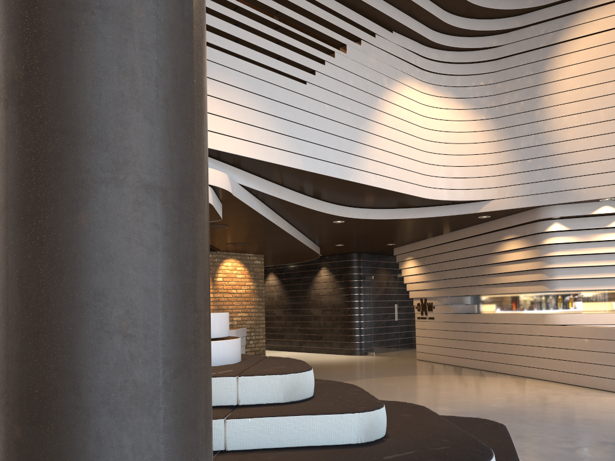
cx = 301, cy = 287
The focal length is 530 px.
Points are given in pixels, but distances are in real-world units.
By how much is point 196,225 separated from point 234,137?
4815 mm

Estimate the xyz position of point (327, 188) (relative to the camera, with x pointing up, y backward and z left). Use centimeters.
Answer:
(135, -716, -36)

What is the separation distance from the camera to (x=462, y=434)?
2.94m

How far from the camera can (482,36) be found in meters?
8.18

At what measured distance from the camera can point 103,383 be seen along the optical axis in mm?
821

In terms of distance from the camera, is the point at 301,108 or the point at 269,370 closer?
the point at 269,370

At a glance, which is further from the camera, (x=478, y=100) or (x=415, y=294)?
(x=415, y=294)

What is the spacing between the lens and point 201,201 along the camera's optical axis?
0.97m

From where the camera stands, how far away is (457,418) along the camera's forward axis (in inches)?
166

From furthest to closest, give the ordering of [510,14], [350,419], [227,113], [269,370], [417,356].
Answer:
1. [417,356]
2. [510,14]
3. [227,113]
4. [269,370]
5. [350,419]

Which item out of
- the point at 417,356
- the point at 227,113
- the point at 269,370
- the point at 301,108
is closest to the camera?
the point at 269,370

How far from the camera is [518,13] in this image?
7.89 meters

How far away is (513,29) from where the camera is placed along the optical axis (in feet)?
26.2

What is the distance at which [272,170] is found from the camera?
6.20 metres

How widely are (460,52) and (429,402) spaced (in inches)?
212

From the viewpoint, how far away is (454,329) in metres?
11.0

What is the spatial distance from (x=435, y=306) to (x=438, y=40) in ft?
18.4

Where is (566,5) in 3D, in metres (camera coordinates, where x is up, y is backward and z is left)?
(4.05, -7.59, -3.80)

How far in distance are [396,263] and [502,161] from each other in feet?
17.7

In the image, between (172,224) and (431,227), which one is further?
(431,227)

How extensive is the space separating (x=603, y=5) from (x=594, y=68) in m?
0.86

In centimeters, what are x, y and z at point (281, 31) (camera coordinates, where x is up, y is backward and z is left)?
(299, -618, 23)

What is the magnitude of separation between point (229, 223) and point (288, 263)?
7.00 meters
